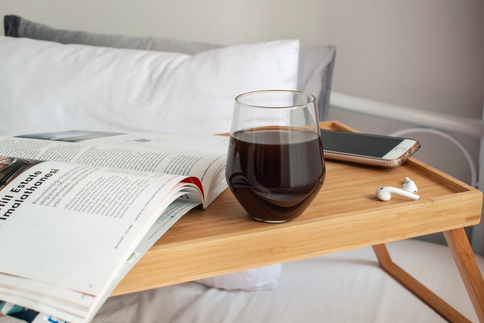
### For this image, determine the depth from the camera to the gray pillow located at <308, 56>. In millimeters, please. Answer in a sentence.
The gray pillow located at <308, 56> sits about 868 mm away.

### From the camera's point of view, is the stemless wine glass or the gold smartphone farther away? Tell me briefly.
Probably the gold smartphone.

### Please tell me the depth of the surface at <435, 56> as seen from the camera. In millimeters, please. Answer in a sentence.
That's 909 mm.

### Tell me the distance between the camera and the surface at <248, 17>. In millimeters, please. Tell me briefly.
1046 mm.

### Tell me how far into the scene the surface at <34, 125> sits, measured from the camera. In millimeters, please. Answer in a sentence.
The depth is 737 mm.

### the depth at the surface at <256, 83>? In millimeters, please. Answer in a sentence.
Its depth is about 732 mm.

